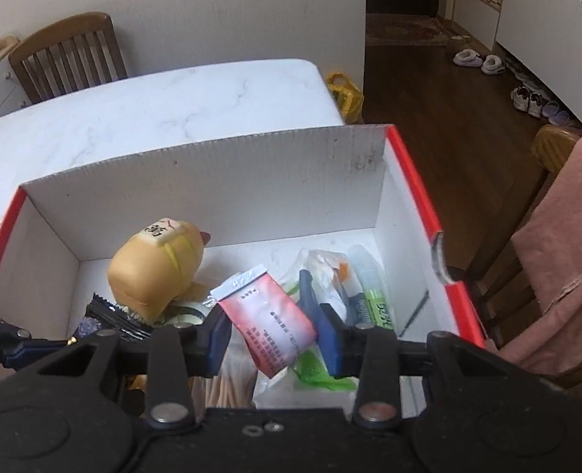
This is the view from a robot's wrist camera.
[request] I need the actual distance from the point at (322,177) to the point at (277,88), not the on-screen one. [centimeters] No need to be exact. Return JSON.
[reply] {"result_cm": 26}
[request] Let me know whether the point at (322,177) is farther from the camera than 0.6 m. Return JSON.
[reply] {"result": false}
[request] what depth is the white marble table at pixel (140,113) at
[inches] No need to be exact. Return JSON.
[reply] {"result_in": 18}
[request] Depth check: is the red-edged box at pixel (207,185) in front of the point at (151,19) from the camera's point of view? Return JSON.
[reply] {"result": true}
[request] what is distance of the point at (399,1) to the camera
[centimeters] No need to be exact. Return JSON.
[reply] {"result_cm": 233}
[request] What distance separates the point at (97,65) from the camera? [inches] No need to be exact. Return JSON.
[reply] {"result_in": 41}
